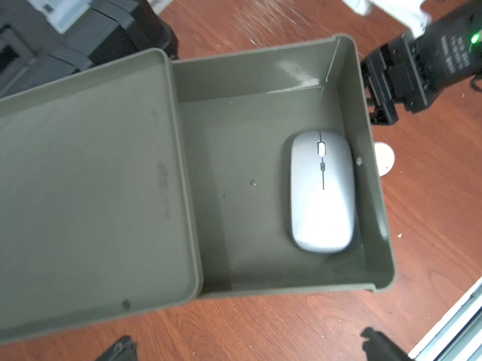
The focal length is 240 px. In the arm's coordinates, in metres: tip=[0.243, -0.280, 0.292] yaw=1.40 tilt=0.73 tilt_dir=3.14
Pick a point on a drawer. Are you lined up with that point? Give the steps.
Drawer: pixel (267, 74)
Spot straight below the gripper: (280, 287)
Offset right in the image ~ 0.000 m
Offset up in the image ~ 0.201 m
Image right, in the arm's axes = (cos(yaw), sin(yaw)) = (cos(1.40), sin(1.40)) = (0.170, 0.985)
Image up, in the arm's axes = (-sin(yaw), cos(yaw)) = (-0.985, 0.170)
Move = offset right * image right + offset up * image up = 0.000 * (0.170, 0.985) + 0.201 * (-0.985, 0.170) = (-0.198, 0.034) m
Goal = tip + move = (0.243, -0.280) + (-0.198, 0.034) = (0.045, -0.246) m
Distance to move = sqrt((-0.198)**2 + 0.034**2) = 0.201 m
Lined up (within 0.02 m)? 0.201 >= 0.02, so no
